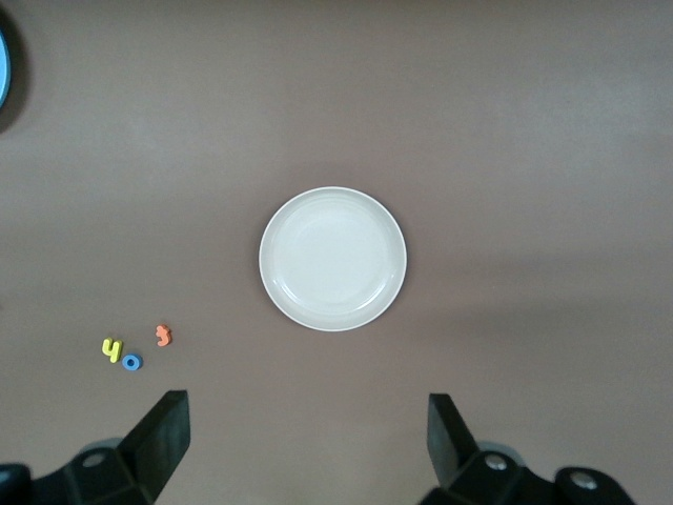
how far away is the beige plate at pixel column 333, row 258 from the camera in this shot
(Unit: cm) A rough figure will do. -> 57 cm
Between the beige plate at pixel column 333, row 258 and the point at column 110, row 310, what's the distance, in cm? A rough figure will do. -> 34 cm
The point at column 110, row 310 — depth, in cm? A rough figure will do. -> 59 cm
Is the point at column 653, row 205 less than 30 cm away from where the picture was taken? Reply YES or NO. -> NO
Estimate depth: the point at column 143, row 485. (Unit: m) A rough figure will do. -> 0.12 m
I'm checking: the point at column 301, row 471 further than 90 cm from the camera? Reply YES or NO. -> NO
